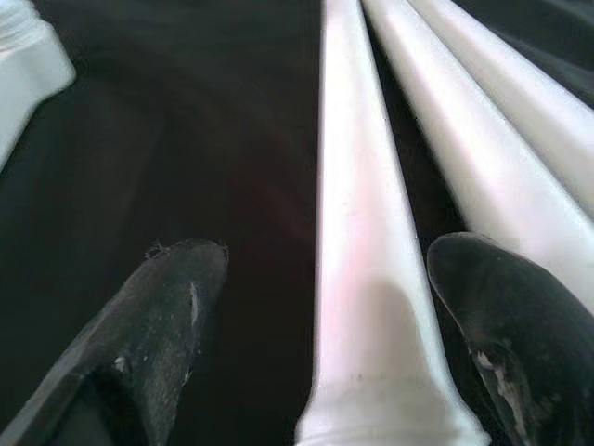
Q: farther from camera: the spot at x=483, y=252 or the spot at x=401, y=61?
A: spot at x=401, y=61
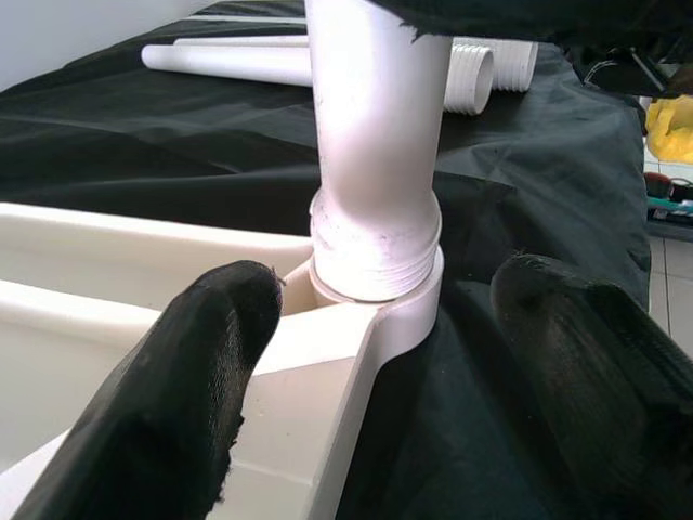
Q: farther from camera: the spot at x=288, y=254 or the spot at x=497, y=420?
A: spot at x=288, y=254
